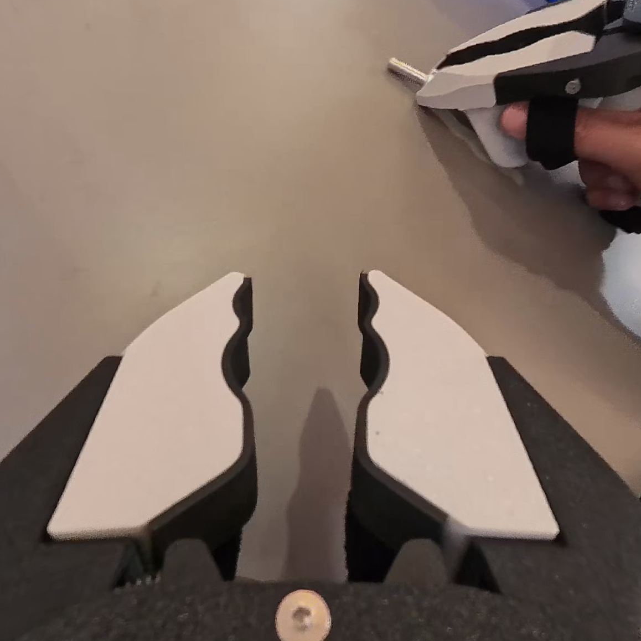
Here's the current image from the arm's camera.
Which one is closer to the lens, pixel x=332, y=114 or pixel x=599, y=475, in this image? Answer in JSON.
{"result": "pixel x=599, y=475"}
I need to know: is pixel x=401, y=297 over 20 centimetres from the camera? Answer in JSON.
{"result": false}
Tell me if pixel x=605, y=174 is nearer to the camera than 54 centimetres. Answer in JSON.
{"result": true}
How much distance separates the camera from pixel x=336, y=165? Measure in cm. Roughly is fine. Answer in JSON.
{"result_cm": 23}
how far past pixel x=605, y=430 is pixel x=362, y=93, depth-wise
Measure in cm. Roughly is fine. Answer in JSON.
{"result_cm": 4}
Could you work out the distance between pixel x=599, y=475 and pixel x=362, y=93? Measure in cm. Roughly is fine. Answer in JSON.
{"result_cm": 24}
